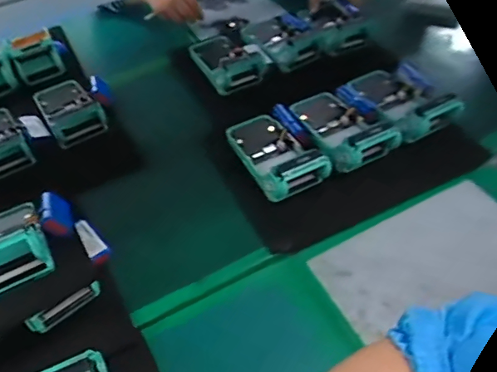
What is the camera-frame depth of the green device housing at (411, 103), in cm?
68.5
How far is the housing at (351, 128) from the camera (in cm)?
66.7
